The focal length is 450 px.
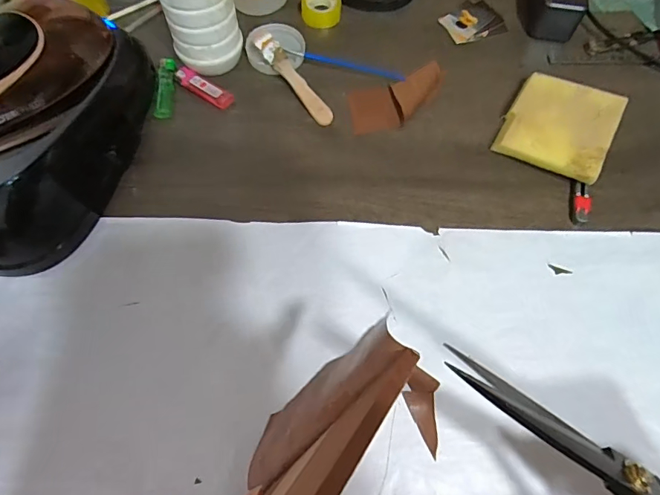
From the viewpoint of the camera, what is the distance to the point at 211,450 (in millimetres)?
363

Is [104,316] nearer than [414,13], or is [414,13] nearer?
[104,316]

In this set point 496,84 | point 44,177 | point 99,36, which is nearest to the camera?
point 44,177

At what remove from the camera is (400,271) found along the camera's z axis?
431 millimetres

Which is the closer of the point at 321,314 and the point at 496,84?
the point at 321,314

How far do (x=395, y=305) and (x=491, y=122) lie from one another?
0.254 m

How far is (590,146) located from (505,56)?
179 mm

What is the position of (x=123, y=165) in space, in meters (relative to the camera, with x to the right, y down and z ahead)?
(-0.211, -0.084, 0.460)

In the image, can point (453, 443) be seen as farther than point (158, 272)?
No

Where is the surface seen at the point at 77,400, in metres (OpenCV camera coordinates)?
(-0.212, 0.128, 0.377)

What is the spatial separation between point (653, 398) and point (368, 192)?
1.029 feet

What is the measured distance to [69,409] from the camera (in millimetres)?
374

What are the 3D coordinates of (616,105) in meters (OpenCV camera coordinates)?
(0.311, -0.154, 0.487)

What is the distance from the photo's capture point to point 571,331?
0.413 metres

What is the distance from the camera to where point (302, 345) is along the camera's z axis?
399mm

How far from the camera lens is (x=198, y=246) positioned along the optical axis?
16.91 inches

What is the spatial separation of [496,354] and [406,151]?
0.227 metres

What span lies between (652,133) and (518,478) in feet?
1.289

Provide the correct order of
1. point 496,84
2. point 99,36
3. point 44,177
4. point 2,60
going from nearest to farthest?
point 2,60 → point 44,177 → point 99,36 → point 496,84

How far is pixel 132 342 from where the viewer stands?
0.396m

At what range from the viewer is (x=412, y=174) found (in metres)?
0.477

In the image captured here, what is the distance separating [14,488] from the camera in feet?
1.150

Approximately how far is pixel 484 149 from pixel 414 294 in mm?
193
